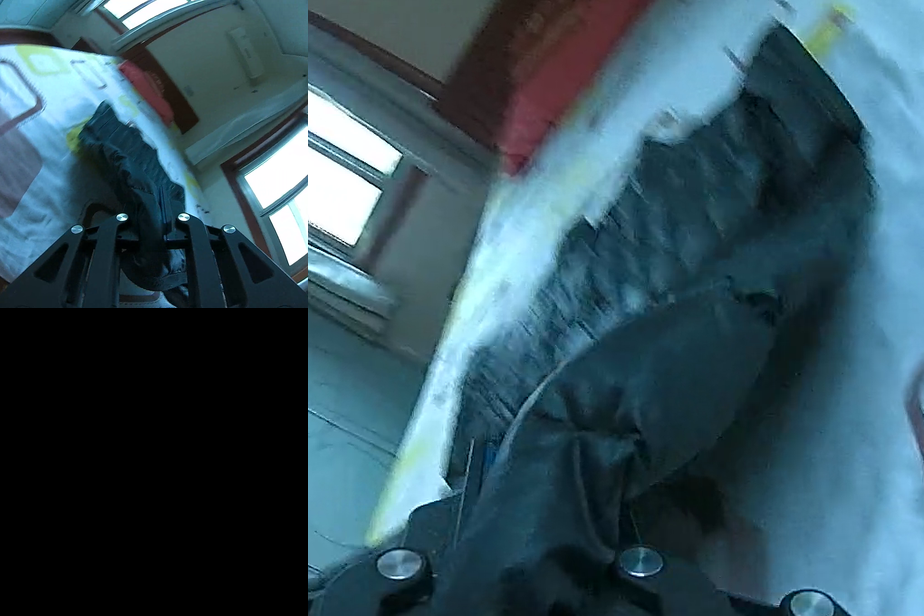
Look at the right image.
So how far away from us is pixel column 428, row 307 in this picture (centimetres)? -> About 270.0 centimetres from the camera.
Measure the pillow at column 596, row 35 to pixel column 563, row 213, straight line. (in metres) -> Close to 0.728 metres.
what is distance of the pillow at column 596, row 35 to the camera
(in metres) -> It's about 1.412 metres away.
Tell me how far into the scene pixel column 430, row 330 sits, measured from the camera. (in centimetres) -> 278.4 centimetres or so.
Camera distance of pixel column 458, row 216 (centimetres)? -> Somewhere near 236.8 centimetres.
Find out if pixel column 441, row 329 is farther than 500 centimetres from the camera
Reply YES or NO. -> NO
